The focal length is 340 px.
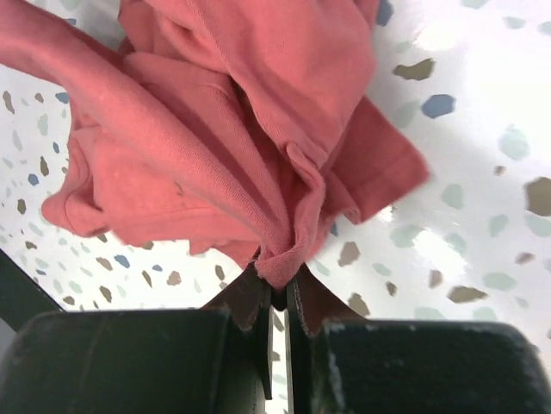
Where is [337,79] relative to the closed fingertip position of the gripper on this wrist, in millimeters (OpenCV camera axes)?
(26, -77, 0)

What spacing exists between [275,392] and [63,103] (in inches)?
12.07

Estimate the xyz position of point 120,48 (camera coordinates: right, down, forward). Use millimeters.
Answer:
(-107, -108, 222)

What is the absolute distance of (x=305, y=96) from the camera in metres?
0.15

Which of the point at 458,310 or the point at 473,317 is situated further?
the point at 458,310

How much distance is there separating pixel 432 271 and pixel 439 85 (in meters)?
0.11

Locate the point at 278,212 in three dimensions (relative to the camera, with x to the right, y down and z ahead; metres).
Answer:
(-0.001, 0.000, 0.126)

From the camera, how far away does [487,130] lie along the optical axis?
0.563 ft

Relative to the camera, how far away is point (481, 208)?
0.18 meters

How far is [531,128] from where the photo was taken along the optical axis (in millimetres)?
164

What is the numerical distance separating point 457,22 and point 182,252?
0.24 m

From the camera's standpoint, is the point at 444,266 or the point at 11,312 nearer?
the point at 444,266

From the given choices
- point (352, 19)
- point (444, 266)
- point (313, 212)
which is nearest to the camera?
point (313, 212)

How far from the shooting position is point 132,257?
0.31m

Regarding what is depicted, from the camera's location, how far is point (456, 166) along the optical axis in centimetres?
18.3

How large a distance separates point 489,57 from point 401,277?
5.16 inches

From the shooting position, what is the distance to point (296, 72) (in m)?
0.14

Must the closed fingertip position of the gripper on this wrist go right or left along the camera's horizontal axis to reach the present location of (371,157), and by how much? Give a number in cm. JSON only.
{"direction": "right", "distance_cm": 5.3}

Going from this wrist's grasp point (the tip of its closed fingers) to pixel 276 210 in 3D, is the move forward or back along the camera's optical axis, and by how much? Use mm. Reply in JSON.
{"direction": "back", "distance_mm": 24}

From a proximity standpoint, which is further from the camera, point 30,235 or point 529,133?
point 30,235

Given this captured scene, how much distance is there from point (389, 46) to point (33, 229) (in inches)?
15.23

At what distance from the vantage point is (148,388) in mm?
29

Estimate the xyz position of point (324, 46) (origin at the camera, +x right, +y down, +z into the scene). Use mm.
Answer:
(18, -71, 143)

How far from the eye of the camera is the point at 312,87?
0.15 m

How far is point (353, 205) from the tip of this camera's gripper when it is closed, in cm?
6.1

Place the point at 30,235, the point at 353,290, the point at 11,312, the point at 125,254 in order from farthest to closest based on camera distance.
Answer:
the point at 11,312
the point at 30,235
the point at 125,254
the point at 353,290

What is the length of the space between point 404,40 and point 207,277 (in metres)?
0.22
